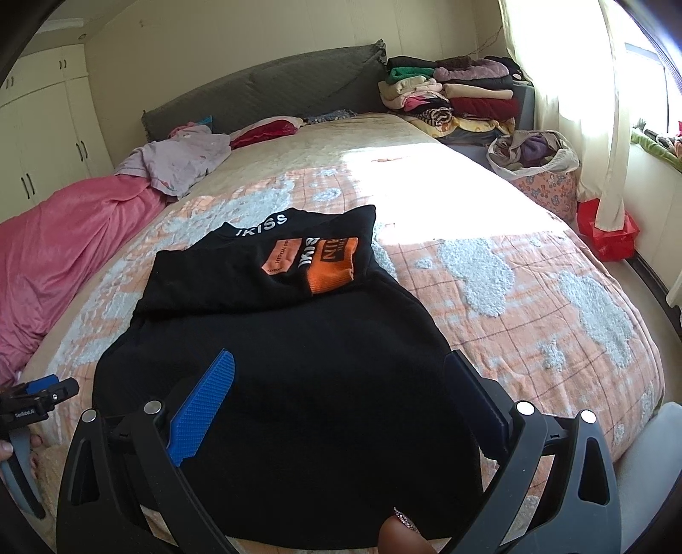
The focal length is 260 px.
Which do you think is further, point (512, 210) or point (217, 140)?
point (217, 140)

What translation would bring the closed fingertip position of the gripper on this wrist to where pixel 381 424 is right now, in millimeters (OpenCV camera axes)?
(29, 68, 38)

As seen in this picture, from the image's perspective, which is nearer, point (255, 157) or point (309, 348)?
point (309, 348)

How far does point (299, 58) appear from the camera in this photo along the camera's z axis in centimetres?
147.2

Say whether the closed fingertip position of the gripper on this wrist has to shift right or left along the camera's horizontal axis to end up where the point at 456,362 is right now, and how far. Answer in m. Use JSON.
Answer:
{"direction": "right", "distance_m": 0.047}

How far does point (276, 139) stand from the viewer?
1297 mm

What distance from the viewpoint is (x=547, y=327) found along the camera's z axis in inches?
7.85

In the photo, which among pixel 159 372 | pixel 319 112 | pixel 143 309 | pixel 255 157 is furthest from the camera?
pixel 319 112

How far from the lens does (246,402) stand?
0.191 meters

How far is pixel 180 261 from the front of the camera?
36.3 centimetres

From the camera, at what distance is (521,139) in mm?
1028

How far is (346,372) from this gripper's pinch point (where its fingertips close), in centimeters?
7.3

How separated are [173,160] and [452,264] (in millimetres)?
1123

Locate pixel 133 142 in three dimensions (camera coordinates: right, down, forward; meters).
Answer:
(-1.998, -1.335, 1.684)

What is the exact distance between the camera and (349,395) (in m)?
0.184

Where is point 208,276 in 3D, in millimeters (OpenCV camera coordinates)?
(-180, -4, 329)

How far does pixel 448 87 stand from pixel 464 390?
1773mm

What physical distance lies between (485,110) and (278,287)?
169.5 centimetres

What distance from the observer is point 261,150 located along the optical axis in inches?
45.10

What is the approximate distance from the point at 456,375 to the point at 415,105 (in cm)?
167.6

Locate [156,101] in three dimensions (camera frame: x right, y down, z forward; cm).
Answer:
(-166.2, -162.0, 152.1)

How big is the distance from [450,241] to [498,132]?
1.539m

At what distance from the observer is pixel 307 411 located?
0.599ft

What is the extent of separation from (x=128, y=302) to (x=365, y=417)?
17.27 inches

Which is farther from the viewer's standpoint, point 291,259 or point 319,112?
point 319,112

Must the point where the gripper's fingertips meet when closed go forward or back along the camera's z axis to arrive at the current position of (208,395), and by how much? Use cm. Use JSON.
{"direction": "back", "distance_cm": 4.5}

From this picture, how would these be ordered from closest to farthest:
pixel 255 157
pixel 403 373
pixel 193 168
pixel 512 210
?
pixel 403 373
pixel 512 210
pixel 193 168
pixel 255 157
